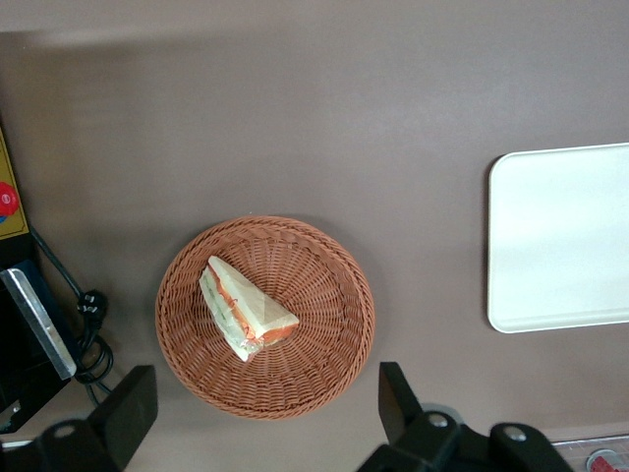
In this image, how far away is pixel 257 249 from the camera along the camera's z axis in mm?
523

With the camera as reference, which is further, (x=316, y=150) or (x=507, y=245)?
(x=507, y=245)

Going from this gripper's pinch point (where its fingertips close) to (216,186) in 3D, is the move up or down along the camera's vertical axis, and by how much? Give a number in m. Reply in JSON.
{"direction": "up", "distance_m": 0.127}

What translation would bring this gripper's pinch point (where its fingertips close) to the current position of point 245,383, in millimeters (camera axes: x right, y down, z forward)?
(-94, 157, 397)

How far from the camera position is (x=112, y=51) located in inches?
18.90

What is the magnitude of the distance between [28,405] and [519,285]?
680mm

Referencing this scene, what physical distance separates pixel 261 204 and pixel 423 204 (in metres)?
0.22

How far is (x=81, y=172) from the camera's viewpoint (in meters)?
0.51

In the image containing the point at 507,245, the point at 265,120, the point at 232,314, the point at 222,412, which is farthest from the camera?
the point at 222,412

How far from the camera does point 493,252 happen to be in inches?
21.51

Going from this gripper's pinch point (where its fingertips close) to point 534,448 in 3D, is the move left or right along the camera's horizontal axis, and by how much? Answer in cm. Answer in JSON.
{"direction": "right", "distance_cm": 6.5}

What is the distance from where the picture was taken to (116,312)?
555 millimetres

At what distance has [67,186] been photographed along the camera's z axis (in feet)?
1.69

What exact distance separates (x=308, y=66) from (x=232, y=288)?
299 millimetres

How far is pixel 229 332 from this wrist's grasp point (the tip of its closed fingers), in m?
0.30

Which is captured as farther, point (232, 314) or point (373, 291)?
point (373, 291)

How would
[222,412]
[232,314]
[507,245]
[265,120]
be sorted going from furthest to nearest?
[222,412] → [507,245] → [265,120] → [232,314]

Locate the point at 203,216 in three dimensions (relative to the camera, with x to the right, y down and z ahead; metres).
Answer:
(-0.157, -0.034, 0.528)

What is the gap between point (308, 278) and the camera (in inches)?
21.05

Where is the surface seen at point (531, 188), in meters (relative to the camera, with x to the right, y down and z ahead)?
(0.298, -0.073, 0.527)

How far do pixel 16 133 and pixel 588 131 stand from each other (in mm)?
762

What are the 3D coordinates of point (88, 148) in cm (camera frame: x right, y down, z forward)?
(-30.5, -12.3, 50.5)

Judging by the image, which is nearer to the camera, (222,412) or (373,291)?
(373,291)

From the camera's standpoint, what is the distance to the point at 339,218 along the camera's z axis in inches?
20.98

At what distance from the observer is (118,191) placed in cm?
51.8

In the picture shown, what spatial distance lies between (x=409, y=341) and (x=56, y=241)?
52.9 cm

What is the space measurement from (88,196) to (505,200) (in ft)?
1.89
